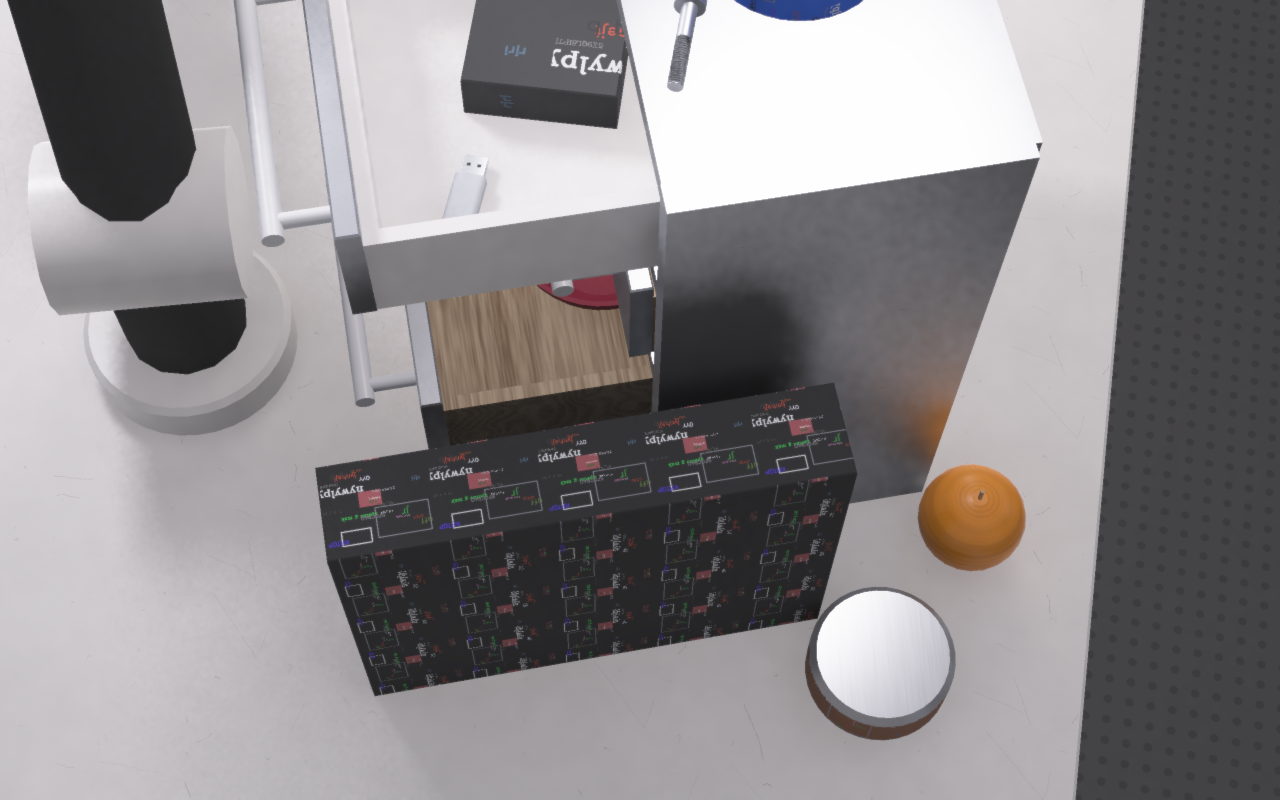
Looking through the camera, the box at pixel (x=588, y=537) is about 100.0 cm away.
The spot at (x=744, y=573) is at a depth of 108.9 cm.
The can at pixel (x=879, y=663) lies at roughly 113.5 cm from the camera.
The USB stick at pixel (x=467, y=187) sits 96.4 cm from the camera.
With the bolt at pixel (x=683, y=41) set to zero depth, the spot at (x=850, y=426) sits at 21.6 cm.
